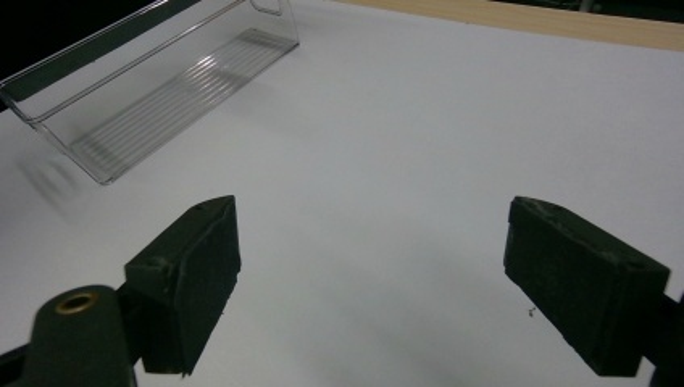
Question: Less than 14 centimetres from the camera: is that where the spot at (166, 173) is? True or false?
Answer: false

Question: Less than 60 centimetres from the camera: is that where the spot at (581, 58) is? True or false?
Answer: true

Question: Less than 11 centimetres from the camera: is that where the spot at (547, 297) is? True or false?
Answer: true

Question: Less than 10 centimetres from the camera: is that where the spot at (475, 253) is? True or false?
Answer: false

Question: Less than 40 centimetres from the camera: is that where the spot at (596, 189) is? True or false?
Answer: true

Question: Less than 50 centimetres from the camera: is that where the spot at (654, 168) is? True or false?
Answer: true

